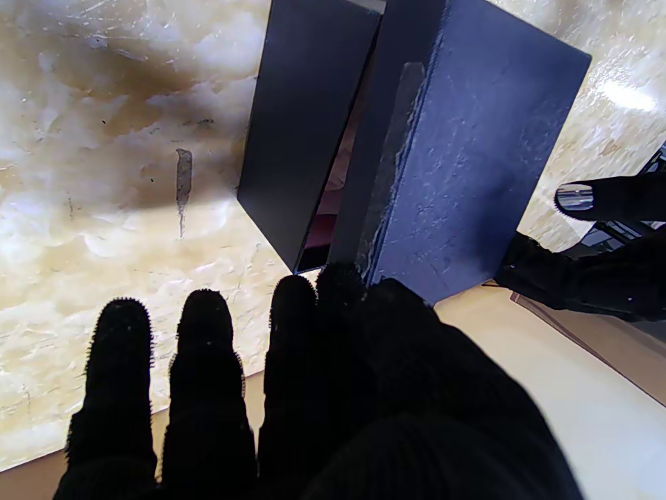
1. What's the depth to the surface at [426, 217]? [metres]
Roughly 0.134 m.
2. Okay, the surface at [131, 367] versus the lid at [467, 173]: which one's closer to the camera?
The surface at [131, 367].
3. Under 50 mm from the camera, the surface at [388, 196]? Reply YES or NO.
NO.
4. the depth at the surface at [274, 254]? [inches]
Roughly 12.0 in.
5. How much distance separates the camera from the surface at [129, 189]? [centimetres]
Roughly 20.0 cm.
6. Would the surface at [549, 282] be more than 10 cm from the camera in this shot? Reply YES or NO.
YES.
